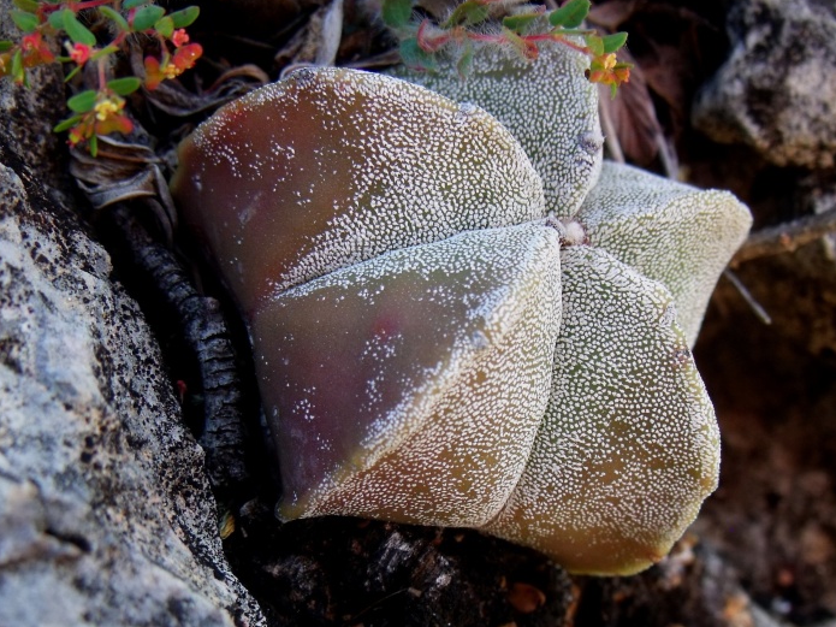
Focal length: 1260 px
Can you tell how far the small flowering plant @ (x=513, y=12) is from the camera in cm? No need to be exact.
Answer: 27 cm
